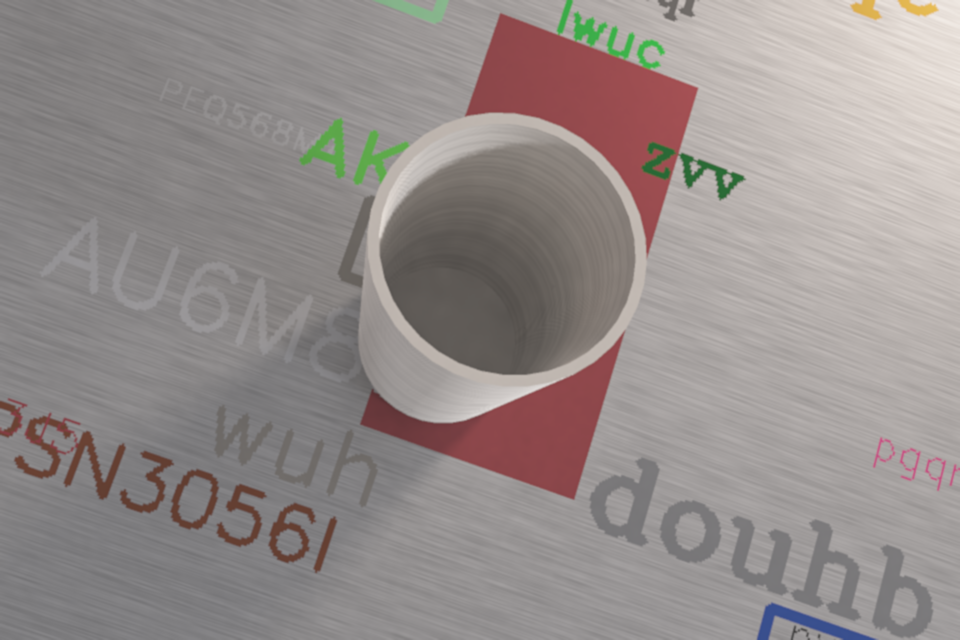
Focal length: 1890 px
Q: Can you measure point (166, 480) to the cup located at (495, 266)?
A: 118 mm
Q: What's the depth to point (422, 362)?
A: 484 mm
Q: distance from camera to the cup located at (495, 266)?
A: 574 mm
Q: What depth would a depth sensor at the camera report for point (646, 313)?
A: 599 mm
